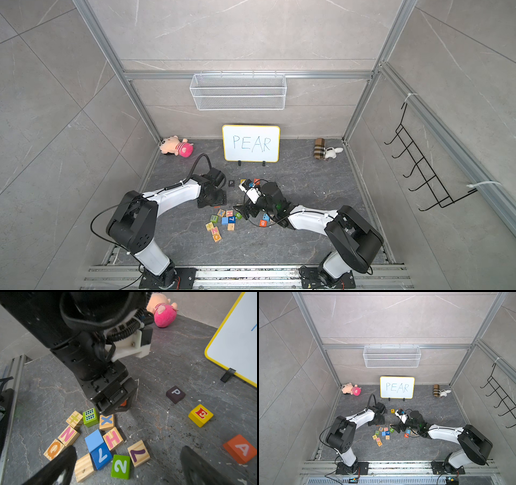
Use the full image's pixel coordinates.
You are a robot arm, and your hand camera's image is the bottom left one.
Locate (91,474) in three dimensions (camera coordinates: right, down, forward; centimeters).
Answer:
(-6.2, 13.4, 18.1)

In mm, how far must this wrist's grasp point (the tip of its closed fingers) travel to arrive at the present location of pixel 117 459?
108

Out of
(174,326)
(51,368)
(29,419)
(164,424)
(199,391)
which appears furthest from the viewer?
(174,326)

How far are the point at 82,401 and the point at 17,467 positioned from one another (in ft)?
0.537

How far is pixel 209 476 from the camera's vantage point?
61 mm

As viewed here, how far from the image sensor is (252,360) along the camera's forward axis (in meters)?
0.221

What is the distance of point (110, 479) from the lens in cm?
18.0

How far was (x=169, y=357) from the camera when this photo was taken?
34.0 cm

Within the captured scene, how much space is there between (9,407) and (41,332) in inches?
13.39

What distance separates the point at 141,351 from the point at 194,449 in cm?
18.8

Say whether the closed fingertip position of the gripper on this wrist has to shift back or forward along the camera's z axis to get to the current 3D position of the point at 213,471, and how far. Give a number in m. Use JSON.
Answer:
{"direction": "back", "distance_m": 0.033}

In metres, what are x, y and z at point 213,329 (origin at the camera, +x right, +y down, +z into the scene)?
(0.318, -0.206, 0.396)

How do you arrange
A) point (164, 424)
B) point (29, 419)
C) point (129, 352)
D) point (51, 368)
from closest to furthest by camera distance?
point (129, 352), point (164, 424), point (29, 419), point (51, 368)

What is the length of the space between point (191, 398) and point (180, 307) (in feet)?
1.606

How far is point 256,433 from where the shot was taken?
0.189 m

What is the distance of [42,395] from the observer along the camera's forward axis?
0.321 meters

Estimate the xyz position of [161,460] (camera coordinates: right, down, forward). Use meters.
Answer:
(0.057, 0.116, 0.185)

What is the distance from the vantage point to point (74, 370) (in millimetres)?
139

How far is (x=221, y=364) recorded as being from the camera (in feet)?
0.873

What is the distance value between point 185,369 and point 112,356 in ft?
0.774

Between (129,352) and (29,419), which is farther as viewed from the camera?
(29,419)

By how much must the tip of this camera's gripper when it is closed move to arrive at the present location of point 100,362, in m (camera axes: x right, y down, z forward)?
(-0.040, -0.083, 0.052)

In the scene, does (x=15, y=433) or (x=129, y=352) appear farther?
(x=15, y=433)

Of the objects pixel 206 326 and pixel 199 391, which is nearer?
pixel 199 391

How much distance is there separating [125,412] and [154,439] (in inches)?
3.20

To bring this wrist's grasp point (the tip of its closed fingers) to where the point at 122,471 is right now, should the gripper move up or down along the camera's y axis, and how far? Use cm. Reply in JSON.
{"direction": "down", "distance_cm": 7.2}

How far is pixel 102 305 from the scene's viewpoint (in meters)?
0.082
